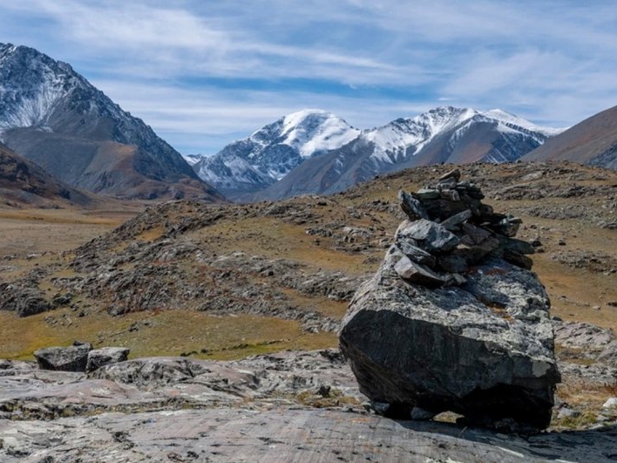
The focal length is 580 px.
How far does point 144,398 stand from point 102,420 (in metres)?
3.31

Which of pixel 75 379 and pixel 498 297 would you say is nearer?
pixel 498 297

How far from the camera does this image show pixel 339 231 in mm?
75041

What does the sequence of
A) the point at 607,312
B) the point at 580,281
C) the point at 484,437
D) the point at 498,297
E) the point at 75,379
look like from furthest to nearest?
the point at 580,281, the point at 607,312, the point at 75,379, the point at 498,297, the point at 484,437

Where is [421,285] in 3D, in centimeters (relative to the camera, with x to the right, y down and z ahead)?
(369, 177, 1895)

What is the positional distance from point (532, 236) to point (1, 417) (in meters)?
66.5

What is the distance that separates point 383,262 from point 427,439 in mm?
6505

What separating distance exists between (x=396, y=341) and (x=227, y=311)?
3861 cm

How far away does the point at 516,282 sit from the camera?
20.5 meters

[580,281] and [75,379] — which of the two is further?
[580,281]

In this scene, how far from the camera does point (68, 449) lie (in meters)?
14.7

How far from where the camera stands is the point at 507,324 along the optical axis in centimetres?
1797

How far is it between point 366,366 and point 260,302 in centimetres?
3675

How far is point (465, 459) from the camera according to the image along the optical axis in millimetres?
14602

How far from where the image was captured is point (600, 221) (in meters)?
78.1

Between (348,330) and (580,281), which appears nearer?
(348,330)

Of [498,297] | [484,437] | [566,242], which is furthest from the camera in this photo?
[566,242]

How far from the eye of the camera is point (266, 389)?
25.0 meters

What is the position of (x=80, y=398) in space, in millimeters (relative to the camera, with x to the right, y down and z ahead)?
(-7659, 5603, 19837)

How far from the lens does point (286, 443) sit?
14.8 m

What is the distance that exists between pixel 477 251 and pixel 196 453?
40.8 feet

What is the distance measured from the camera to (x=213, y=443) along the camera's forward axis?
577 inches

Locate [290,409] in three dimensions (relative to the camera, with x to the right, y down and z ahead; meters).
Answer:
(-0.59, 5.95, 19.51)
